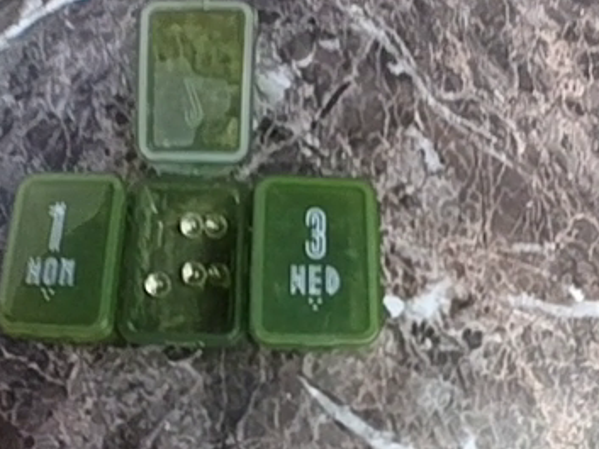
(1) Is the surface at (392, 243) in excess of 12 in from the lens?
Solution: Nope.
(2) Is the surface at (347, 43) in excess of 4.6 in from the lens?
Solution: Yep.
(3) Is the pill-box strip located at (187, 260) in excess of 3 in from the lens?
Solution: Yep.
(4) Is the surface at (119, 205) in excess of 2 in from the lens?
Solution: Yep.
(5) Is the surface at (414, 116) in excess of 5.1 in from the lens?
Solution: Yep.
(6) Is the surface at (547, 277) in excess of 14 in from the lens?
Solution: Nope.
